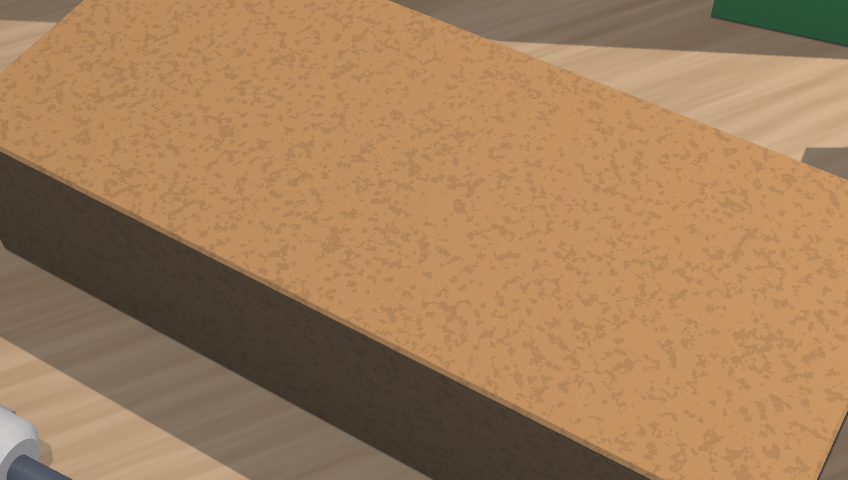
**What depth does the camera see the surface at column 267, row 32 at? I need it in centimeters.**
about 29.8 centimetres

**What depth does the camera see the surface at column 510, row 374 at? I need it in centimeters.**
about 23.7 centimetres

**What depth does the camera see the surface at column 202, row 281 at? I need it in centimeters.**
about 26.8 centimetres

